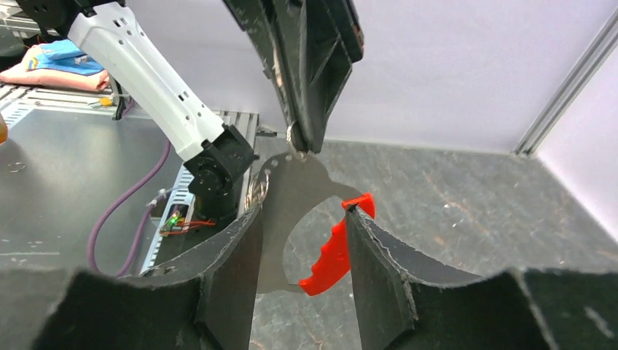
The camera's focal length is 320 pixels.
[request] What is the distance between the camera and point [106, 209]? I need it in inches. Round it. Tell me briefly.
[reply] Close to 19 inches.
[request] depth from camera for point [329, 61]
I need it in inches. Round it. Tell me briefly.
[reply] Looks like 8 inches.
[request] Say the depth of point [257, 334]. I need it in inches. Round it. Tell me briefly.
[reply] Depth: 15 inches.
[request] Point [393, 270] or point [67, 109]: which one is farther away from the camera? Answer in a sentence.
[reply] That would be point [67, 109].
